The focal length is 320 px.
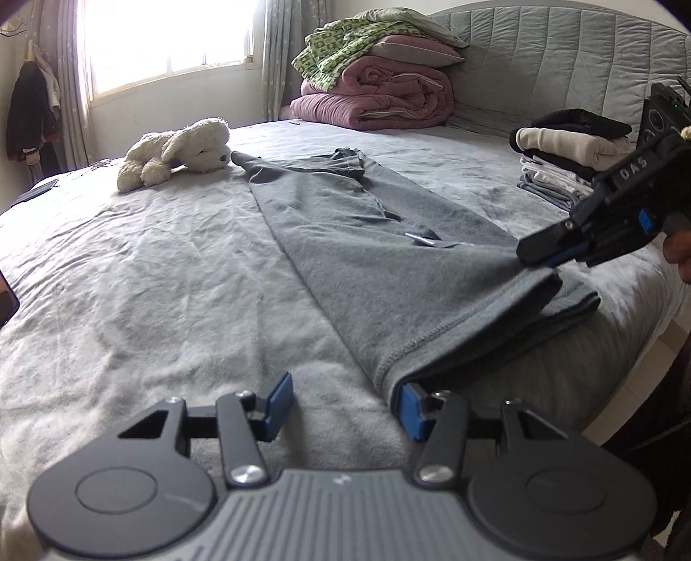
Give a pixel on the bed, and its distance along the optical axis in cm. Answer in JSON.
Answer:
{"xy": [143, 294], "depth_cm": 23.1}

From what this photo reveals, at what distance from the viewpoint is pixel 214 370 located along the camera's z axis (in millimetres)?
171

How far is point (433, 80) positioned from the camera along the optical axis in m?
1.04

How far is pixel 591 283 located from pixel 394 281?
0.21 metres

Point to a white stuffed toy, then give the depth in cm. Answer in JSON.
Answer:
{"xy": [177, 151], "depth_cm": 54.2}

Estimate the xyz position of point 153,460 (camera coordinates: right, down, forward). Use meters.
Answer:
(-0.042, 0.035, 0.057)

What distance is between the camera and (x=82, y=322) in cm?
20.1

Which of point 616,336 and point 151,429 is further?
point 616,336

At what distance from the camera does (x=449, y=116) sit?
1151mm

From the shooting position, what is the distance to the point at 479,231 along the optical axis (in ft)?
1.00

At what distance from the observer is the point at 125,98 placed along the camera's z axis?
1.68 metres

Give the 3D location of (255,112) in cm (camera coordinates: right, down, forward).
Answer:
(-68.2, -153.1, 219.5)

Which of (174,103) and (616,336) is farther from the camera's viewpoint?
(174,103)

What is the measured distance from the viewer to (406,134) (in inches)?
36.25

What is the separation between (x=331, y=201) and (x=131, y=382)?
286 mm

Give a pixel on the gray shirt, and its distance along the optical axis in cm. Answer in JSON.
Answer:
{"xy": [372, 259], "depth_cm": 21.5}

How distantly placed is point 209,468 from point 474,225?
12.38 inches

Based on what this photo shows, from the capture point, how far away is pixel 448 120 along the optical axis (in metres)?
1.15

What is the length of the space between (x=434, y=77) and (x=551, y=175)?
93.8 cm

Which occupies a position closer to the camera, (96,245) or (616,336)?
(616,336)
